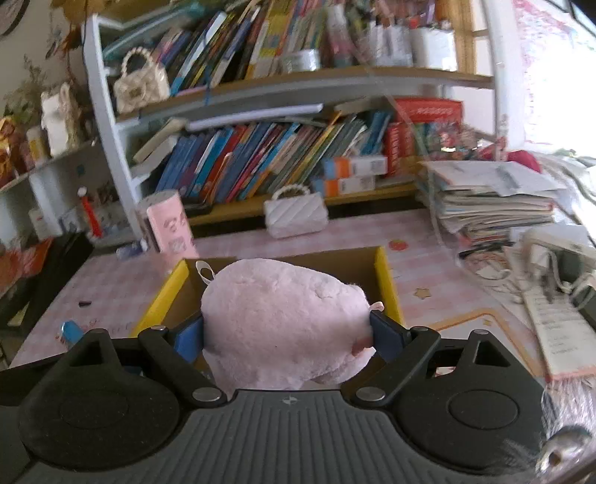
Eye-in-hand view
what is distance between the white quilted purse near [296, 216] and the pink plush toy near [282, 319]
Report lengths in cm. roughly 46.3cm
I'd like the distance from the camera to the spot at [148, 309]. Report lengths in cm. I'd say 25.7cm.
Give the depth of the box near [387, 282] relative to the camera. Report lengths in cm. Approximately 24.7cm.
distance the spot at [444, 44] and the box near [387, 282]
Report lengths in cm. Best guess: 57.3cm.
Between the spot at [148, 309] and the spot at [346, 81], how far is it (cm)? Just about 62.8cm.
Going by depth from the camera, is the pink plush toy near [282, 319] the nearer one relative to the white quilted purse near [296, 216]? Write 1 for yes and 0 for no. 1
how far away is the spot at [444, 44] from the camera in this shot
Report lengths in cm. 42.0cm from the camera.
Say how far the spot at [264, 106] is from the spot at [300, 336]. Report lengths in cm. It comes to 67.2cm.
